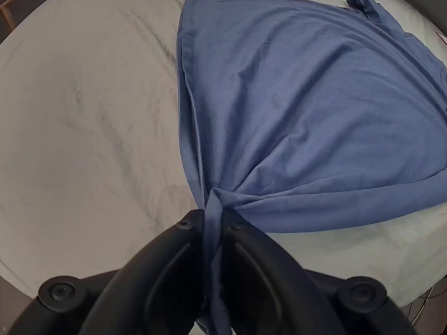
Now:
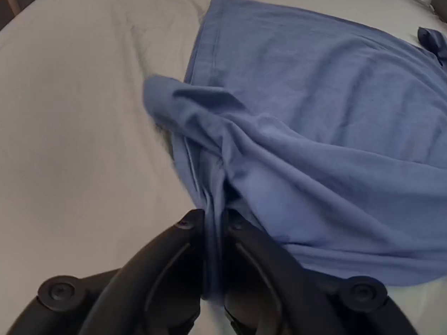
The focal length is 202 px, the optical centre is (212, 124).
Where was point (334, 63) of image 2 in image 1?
[264, 21]
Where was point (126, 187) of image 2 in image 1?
[154, 79]
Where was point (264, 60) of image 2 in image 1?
[220, 23]
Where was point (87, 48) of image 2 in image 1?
[109, 30]
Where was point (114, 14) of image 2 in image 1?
[120, 10]
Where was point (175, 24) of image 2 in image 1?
[165, 12]
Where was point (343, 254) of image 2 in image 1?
[273, 95]
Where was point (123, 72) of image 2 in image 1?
[140, 37]
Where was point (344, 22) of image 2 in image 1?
out of view
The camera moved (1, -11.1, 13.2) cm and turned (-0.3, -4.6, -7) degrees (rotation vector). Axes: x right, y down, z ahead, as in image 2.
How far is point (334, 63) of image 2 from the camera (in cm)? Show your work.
Same point in image 1: (264, 21)
Lens distortion: too large to triangulate
Estimated depth ≈ 19.1 cm
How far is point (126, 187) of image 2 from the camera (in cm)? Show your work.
Same point in image 1: (154, 79)
Lens distortion: too large to triangulate
Estimated depth ≈ 12.5 cm
